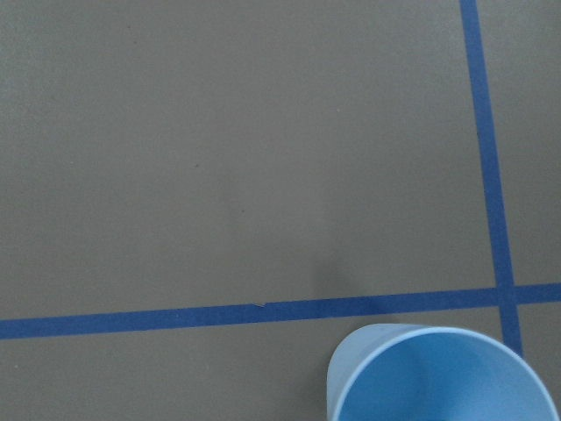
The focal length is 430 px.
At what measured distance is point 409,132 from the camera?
0.250 metres

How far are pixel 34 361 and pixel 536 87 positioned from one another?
32.2 cm

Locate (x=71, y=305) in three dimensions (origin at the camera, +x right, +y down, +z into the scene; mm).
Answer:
(-133, 51, 230)

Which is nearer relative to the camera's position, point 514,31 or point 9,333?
point 9,333

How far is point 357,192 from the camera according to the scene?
244 mm

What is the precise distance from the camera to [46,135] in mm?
243

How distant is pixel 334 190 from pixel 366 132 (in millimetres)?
40

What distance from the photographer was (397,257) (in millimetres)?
239

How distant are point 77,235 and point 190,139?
8.2cm

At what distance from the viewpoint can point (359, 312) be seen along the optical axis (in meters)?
0.234

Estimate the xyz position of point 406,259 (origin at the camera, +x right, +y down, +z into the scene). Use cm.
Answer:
(4.9, 2.7, 23.9)

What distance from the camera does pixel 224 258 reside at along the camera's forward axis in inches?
9.30

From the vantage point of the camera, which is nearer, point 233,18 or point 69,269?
point 69,269

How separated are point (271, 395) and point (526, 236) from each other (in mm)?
166

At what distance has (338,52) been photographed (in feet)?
0.841

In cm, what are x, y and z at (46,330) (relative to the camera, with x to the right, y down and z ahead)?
(-14.5, 6.4, 22.7)

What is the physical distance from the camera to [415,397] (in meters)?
0.224

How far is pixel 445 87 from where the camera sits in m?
0.255

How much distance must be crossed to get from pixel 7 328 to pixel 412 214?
0.228 meters

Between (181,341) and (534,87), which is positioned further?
(534,87)

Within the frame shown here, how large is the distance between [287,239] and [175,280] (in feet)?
0.213
